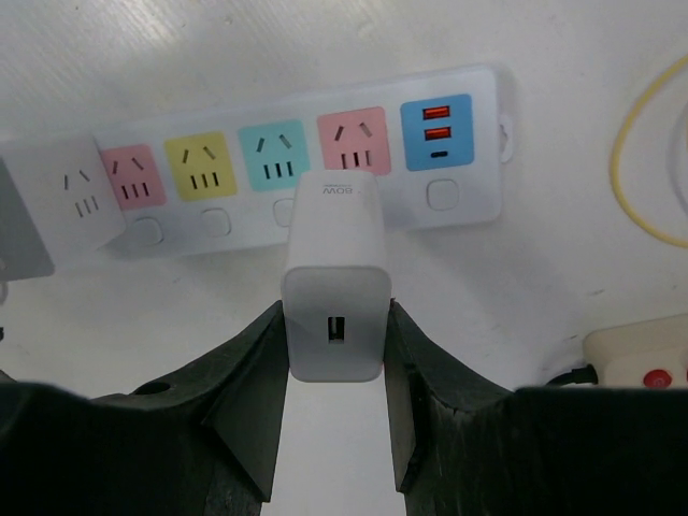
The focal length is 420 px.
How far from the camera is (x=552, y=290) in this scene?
0.273 meters

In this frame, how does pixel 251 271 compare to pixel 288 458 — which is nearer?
pixel 251 271

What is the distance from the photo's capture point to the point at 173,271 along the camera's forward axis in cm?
28.7

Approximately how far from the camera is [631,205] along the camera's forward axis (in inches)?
9.72

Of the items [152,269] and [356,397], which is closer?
[152,269]

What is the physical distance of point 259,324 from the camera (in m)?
0.117

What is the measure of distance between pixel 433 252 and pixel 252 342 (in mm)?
185

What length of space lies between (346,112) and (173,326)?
0.657 feet

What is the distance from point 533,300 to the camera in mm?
277

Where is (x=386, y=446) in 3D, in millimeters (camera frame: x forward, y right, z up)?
(337, 27, -153)

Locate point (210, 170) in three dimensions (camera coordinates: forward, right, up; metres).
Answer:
(0.226, -0.076, 0.046)

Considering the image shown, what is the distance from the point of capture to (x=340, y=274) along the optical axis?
0.119 m

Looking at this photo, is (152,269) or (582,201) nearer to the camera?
(582,201)

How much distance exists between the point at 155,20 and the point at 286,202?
0.121 m

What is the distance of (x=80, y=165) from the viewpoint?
21.0 cm

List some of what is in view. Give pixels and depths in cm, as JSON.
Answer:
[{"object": "plug", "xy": [335, 246], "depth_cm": 12.3}, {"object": "power strip", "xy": [473, 204], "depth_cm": 22.3}]

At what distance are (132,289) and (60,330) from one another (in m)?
0.075

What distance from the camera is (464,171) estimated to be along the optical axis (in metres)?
0.216
